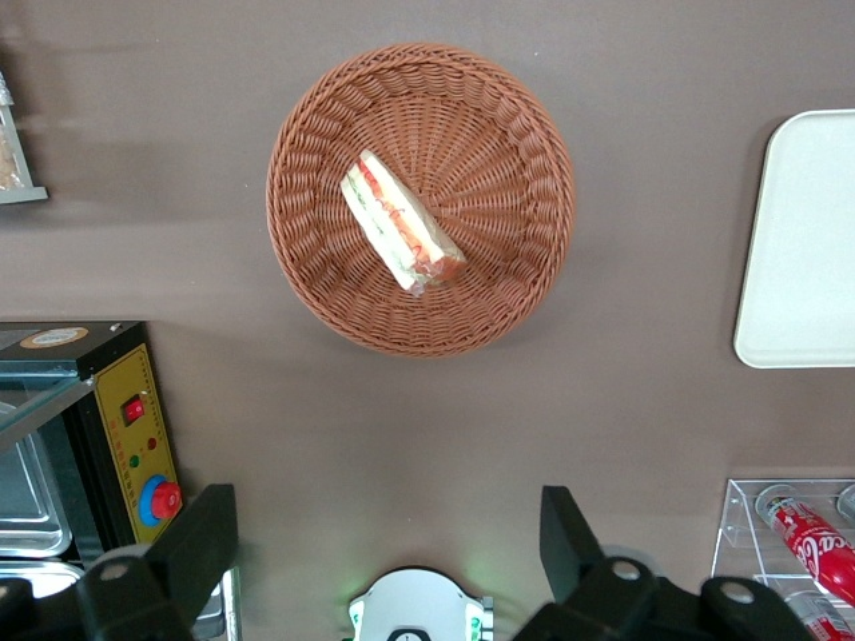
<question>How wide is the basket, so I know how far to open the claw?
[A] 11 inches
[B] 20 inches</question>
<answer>A</answer>
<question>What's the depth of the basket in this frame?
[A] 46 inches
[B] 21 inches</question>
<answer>B</answer>
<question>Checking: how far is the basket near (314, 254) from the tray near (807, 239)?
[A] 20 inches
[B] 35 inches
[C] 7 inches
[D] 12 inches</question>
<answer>A</answer>
